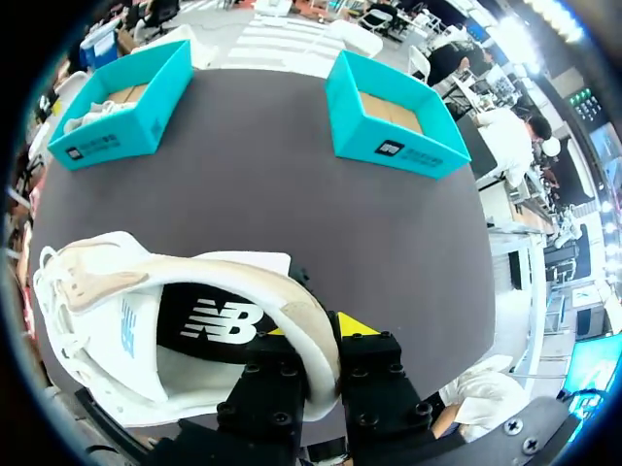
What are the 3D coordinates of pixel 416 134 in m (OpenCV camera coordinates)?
(0.190, -0.216, 0.355)

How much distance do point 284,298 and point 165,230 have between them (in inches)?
13.45

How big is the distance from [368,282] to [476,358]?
586mm

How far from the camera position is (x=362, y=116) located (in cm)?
31.6

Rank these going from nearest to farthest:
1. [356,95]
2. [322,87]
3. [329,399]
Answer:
[329,399] → [356,95] → [322,87]

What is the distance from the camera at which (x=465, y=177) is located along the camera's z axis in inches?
25.72

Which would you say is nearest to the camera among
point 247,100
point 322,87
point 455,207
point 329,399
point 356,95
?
point 329,399

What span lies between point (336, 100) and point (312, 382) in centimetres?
52.5

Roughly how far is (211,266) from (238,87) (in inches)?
21.60

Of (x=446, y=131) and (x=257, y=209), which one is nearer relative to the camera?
(x=257, y=209)

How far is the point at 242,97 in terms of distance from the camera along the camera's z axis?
0.39 m

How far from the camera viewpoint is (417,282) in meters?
0.45

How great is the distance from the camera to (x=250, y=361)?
72 millimetres

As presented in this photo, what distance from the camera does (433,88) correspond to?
2.67 metres

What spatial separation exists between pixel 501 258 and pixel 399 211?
2.83 metres

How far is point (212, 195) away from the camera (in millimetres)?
329

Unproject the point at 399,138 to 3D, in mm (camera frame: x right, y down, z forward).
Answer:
(157, -211, 372)

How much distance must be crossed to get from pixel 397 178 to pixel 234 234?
1.352ft

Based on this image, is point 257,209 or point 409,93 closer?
point 257,209

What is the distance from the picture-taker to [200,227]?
0.31 metres

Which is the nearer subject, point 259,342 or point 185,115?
point 259,342

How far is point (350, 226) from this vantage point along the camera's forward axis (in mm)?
412

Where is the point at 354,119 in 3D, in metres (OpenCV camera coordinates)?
(0.057, -0.229, 0.345)
